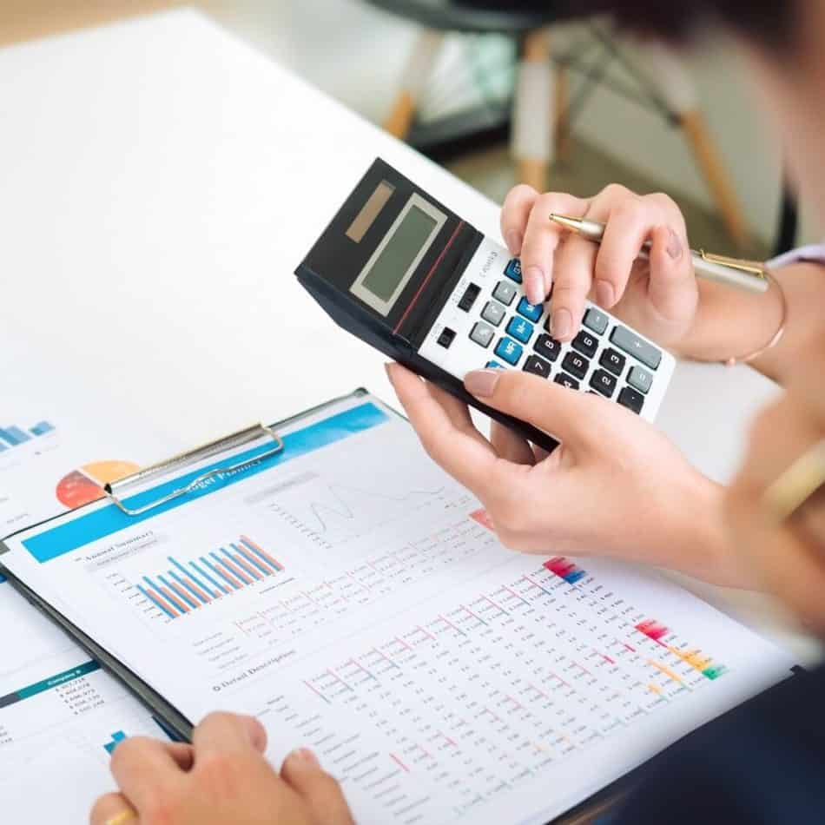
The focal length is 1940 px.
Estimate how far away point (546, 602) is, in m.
0.889
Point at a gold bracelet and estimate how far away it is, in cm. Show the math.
Position in the image: (775, 336)
Endpoints: (748, 363), (784, 290)
Apparent span = sqrt((784 - 748)^2 + (363 - 290)^2) = 81 px
Real span ≈ 4.5 cm
Distance = focal length * real span / apparent span = 1940 * 4.5 / 81 = 107.8 cm
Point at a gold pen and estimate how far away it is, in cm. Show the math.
Position in the image: (701, 258)
Endpoints: (550, 218), (768, 282)
Apparent span = sqrt((768 - 550)^2 + (282 - 218)^2) = 227 px
Real span ≈ 11.9 cm
Distance = focal length * real span / apparent span = 1940 * 11.9 / 227 = 101.7 cm
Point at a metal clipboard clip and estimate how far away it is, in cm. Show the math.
Position in the image: (194, 458)
Endpoints: (108, 498), (277, 434)
Apparent span = sqrt((277 - 108)^2 + (498 - 434)^2) = 181 px
Real span ≈ 8.8 cm
Distance = focal length * real span / apparent span = 1940 * 8.8 / 181 = 94.3 cm
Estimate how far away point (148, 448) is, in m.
0.997
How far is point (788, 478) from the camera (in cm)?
68.1
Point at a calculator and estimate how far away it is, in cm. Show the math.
Position in the image: (462, 304)
Endpoints: (324, 231), (660, 403)
Apparent span = sqrt((660 - 324)^2 + (403 - 231)^2) = 377 px
Real span ≈ 18.2 cm
Distance = focal length * real span / apparent span = 1940 * 18.2 / 377 = 93.7 cm
